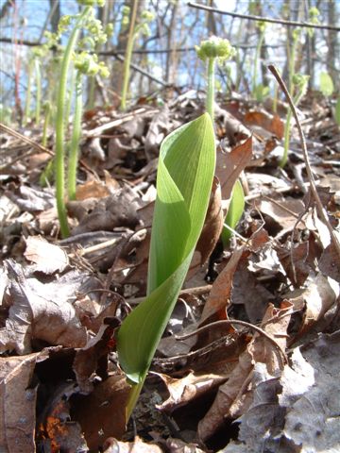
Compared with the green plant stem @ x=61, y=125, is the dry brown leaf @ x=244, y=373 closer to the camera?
yes
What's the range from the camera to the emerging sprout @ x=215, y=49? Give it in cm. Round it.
It's 45 cm away.
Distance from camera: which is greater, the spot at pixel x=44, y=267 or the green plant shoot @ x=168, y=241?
Looks like the spot at pixel x=44, y=267.
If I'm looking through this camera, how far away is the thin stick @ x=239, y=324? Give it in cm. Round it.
Close to 34 cm.
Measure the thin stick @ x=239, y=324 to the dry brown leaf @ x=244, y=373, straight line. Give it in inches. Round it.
Around 1 in, point to point.
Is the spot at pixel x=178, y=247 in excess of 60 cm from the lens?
no
